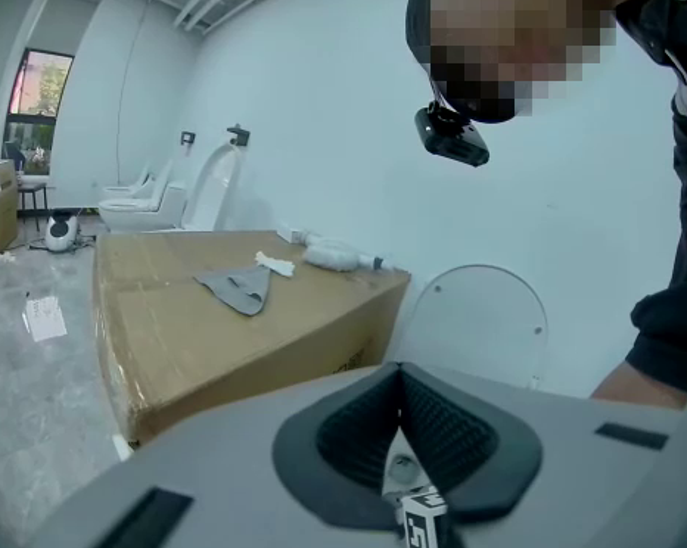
Query: Give the depth of the spot at pixel (227,183) relative to the camera. I need it in cm. Leave out the unit.
Result: 106.9
Query: Where along the depth axis is the spot at pixel (462,170), counting from the camera in cm? Leave out the unit.
Result: 63.7
Query: So which is further, the spot at pixel (479,227) or the spot at pixel (506,342)?
Result: spot at pixel (479,227)
Query: Check which of the spot at pixel (378,112) and the spot at pixel (549,299) is farther from the camera.
Result: spot at pixel (378,112)
